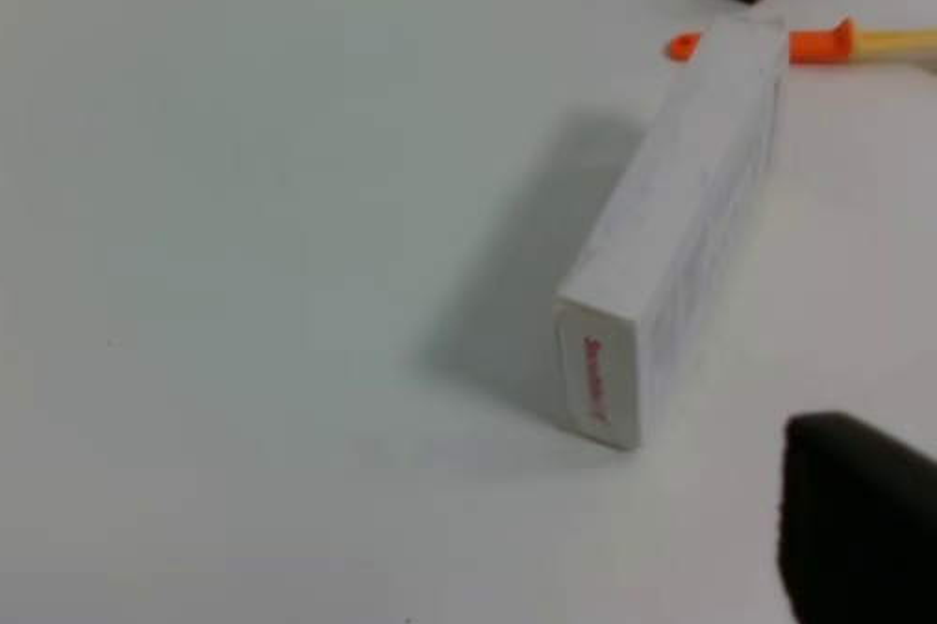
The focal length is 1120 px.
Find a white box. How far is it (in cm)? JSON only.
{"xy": [634, 295], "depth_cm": 34.6}
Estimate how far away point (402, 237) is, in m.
0.47
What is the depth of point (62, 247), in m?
0.49
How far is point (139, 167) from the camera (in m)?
0.52
